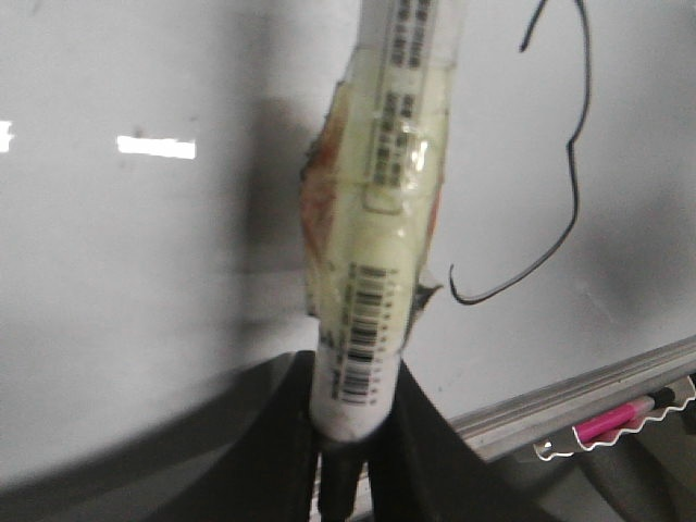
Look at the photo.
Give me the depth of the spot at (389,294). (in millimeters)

about 77 millimeters

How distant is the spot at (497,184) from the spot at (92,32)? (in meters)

about 0.112 meters

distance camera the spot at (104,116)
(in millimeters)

about 92 millimeters

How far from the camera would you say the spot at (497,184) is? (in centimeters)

about 15.8 centimeters

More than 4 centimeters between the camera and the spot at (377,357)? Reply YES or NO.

YES

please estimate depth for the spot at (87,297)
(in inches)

about 3.9 inches

